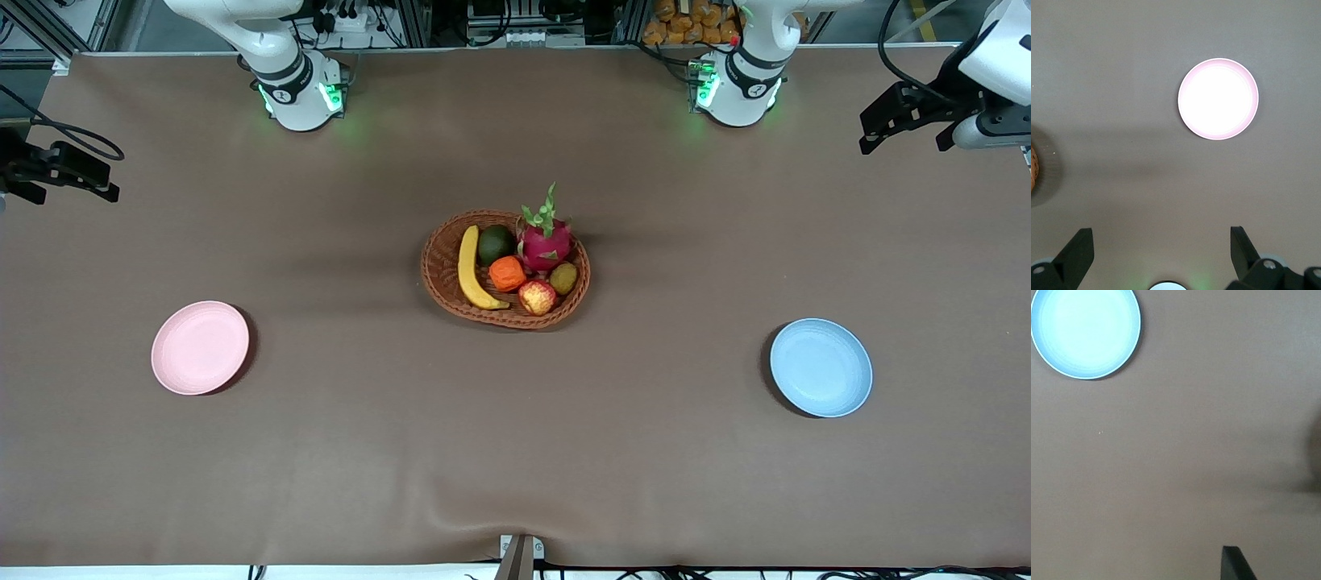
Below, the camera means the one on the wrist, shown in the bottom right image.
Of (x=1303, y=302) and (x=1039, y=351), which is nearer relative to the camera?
(x=1039, y=351)

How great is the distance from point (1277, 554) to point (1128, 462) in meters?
0.360

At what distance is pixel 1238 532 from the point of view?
0.682 meters

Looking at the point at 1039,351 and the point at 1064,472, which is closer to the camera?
the point at 1039,351

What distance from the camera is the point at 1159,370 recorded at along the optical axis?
2.027 ft

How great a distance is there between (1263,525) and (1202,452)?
198 millimetres

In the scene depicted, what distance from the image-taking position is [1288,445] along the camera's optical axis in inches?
25.86

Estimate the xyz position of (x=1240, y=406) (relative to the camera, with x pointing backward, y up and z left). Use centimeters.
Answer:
(-63.9, 5.4, -11.9)

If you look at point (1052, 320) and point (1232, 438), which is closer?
point (1052, 320)

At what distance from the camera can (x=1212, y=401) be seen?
2.079 ft

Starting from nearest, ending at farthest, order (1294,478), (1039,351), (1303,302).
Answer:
1. (1039,351)
2. (1303,302)
3. (1294,478)

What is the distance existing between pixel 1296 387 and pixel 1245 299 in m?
0.186

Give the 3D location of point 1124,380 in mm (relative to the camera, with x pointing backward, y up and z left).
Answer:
(-617, 102, 97)

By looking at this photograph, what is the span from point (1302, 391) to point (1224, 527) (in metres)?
0.304

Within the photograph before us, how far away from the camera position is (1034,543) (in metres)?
0.662

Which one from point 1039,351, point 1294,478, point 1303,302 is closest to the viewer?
point 1039,351

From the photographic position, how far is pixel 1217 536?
0.681 m

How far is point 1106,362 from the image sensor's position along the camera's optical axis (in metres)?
0.600

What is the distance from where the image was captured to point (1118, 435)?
0.634m

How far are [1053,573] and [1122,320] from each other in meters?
0.532

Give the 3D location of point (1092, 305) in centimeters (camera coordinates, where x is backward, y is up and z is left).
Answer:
(-58.3, 23.1, 15.0)

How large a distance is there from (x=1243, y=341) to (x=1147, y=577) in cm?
50.8

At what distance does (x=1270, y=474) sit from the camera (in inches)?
26.16
